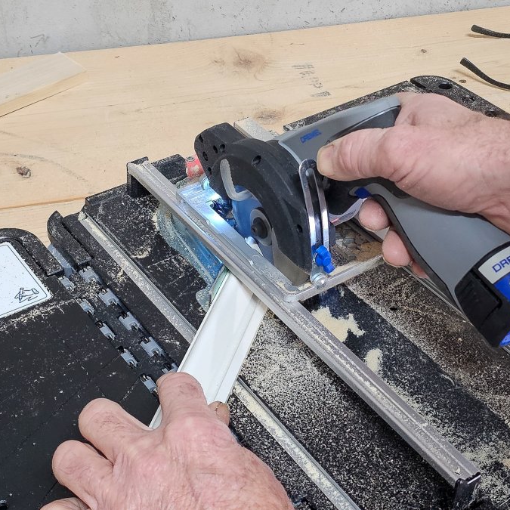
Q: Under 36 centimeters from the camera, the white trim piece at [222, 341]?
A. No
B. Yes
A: A
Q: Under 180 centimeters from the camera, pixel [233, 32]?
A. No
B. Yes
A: B
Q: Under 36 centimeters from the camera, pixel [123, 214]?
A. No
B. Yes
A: A
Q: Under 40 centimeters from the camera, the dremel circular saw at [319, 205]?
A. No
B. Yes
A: A
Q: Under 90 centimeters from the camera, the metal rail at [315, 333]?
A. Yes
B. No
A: A
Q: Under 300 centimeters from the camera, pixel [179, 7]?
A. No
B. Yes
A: B
